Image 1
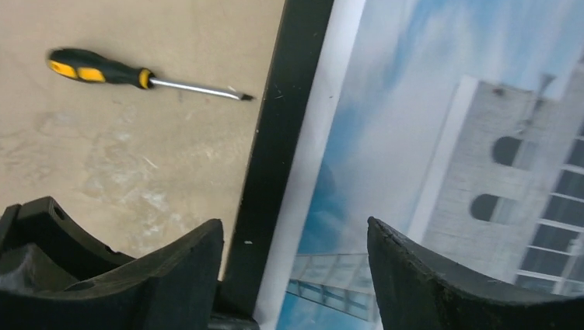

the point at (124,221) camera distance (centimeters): 35.8
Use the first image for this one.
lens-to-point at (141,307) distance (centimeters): 7.1
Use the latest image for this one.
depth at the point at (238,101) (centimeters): 30.6
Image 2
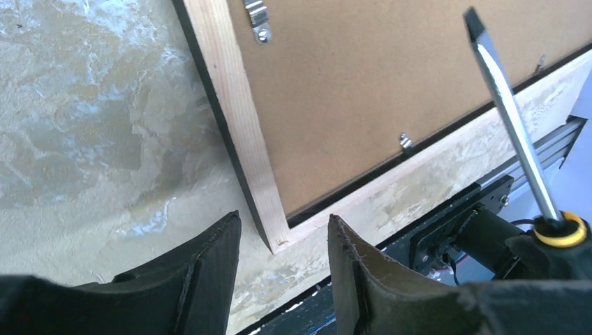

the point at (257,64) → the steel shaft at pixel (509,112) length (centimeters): 10.3
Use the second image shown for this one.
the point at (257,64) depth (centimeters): 13.8
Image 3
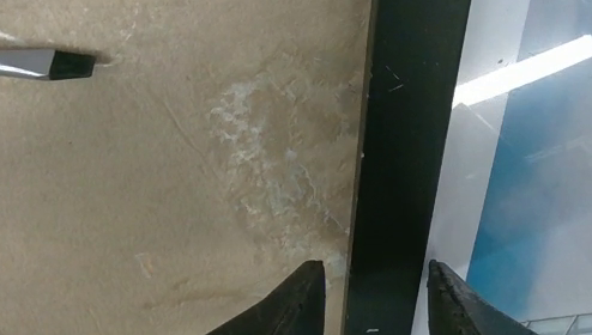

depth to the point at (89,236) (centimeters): 16.6
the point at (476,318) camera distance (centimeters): 9.1
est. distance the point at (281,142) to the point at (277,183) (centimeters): 1.3
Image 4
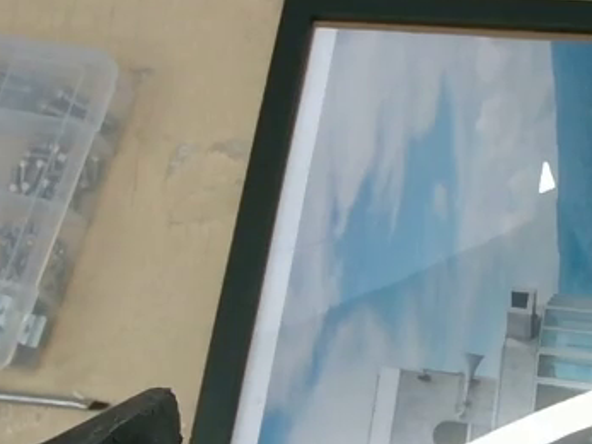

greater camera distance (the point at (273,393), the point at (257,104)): point at (257,104)
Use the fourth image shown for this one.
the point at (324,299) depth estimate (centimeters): 42.5
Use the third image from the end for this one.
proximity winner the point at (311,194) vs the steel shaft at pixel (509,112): steel shaft at pixel (509,112)
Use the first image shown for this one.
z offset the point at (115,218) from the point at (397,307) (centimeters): 25.9
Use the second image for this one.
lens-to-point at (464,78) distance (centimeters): 23.1
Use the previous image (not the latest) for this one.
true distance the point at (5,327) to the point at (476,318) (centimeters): 16.0
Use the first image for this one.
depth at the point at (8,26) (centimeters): 35.5
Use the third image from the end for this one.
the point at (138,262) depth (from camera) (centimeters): 16.5
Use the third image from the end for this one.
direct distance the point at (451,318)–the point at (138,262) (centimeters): 17.1
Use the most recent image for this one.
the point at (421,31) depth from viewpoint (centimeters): 47.0
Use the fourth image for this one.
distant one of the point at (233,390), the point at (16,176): point at (16,176)
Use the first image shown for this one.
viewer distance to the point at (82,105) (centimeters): 34.8
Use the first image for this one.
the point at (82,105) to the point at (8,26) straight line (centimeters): 11.7
